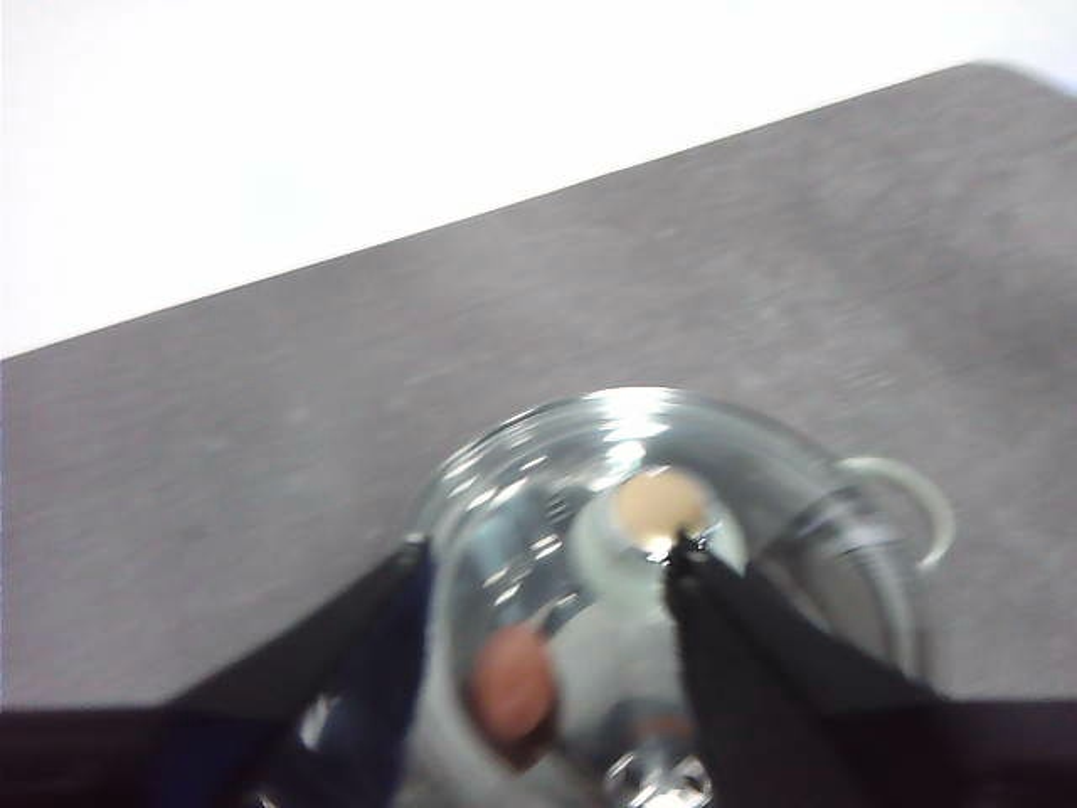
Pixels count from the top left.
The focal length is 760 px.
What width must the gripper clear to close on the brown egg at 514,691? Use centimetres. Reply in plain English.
Side to side, the width of the brown egg at 514,691 is about 4.0 cm.
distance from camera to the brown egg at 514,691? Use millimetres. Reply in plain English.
The distance from the camera to the brown egg at 514,691 is 349 mm.
